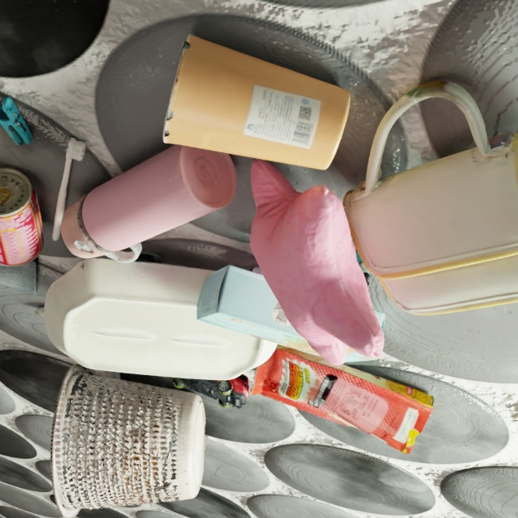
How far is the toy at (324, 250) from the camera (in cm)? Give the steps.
Edge pixels: (272, 164), (334, 364)
Physical size parallel to the image plane ≈ 17.4 cm
Size in the image = sqrt((334 - 272)^2 + (364 - 164)^2) = 209 px
Focal length ≈ 770 px
Distance = focal length * physical size / size in the image = 770 * 17.4 / 209 = 64.1 cm
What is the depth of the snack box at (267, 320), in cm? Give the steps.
Edge pixels: (197, 304), (372, 358)
Physical size parallel to the image plane ≈ 18.3 cm
Size in the image = sqrt((372 - 197)^2 + (358 - 304)^2) = 183 px
Distance = focal length * physical size / size in the image = 770 * 18.3 / 183 = 77.0 cm
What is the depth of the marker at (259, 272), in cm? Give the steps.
Edge pixels: (253, 267), (369, 279)
Physical size parallel to the image plane ≈ 11.5 cm
Size in the image = sqrt((369 - 253)^2 + (279 - 267)^2) = 117 px
Distance = focal length * physical size / size in the image = 770 * 11.5 / 117 = 75.7 cm
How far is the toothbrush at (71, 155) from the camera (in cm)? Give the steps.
Edge pixels: (79, 140), (53, 241)
Physical size parallel to the image plane ≈ 10.6 cm
Size in the image = sqrt((79 - 53)^2 + (241 - 140)^2) = 104 px
Distance = focal length * physical size / size in the image = 770 * 10.6 / 104 = 78.5 cm
